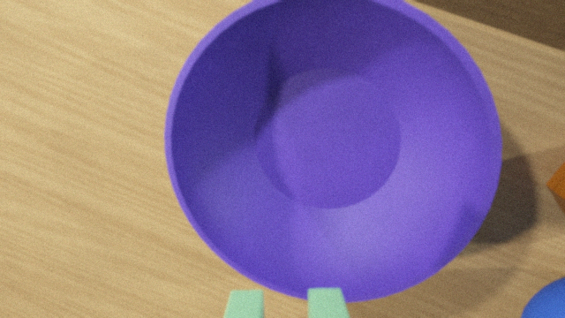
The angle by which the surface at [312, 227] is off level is 41°.
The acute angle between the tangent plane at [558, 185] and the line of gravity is 0°.
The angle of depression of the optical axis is 67°.
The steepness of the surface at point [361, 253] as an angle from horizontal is 50°.
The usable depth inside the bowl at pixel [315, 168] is 2.7 cm.
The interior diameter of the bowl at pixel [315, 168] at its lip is 10.1 cm.
